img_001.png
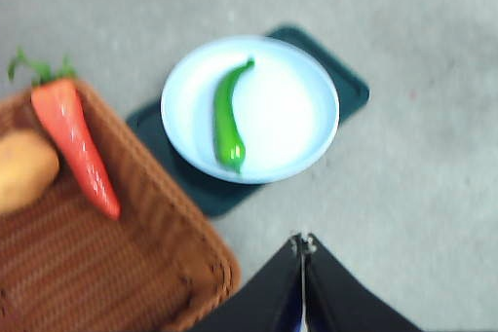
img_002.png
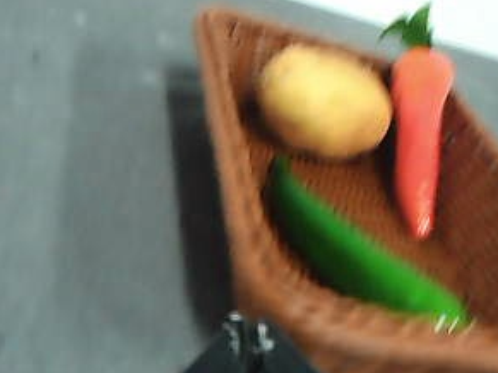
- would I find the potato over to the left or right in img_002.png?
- right
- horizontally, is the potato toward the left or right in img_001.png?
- left
